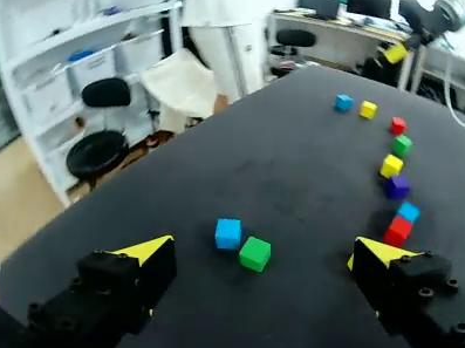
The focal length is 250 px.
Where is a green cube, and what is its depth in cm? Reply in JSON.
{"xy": [255, 251], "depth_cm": 28.5}
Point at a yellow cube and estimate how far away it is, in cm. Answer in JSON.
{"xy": [394, 165], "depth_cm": 40.7}
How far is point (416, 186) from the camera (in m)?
0.401
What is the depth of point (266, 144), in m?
0.507
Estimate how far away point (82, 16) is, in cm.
99.6
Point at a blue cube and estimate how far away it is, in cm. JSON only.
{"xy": [230, 227], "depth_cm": 31.2}
